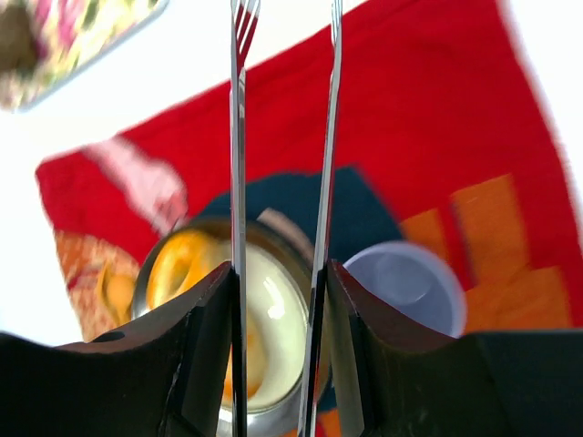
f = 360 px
Prompt: I need to know if pixel (177, 154) is closer than 0.2 m to the camera. (yes/no)
Response: No

Prompt: What depth does the camera see pixel (120, 321) at? [metres] Tell me briefly.
Response: Maybe 0.425 m.

Prompt: So how far away from us is pixel (131, 141) in this picture? [metres] Tell me briefly.
Response: Roughly 0.397 m.

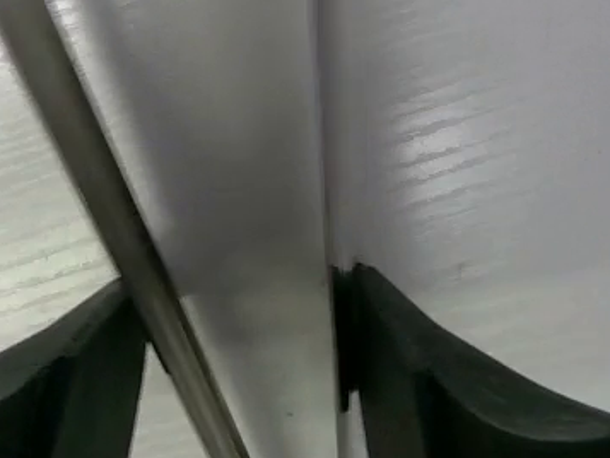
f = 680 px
Prompt: I need to know if pixel (494, 120) is closer than 0.1 m to the camera. (yes/no)
Response: No

Prompt: What depth does the camera see pixel (176, 346) at? [metres] Tell me briefly.
Response: Maybe 0.153 m.

Prompt: So how far away from us is pixel (142, 361) in this picture? [metres] Tell me briefly.
Response: Roughly 0.135 m.

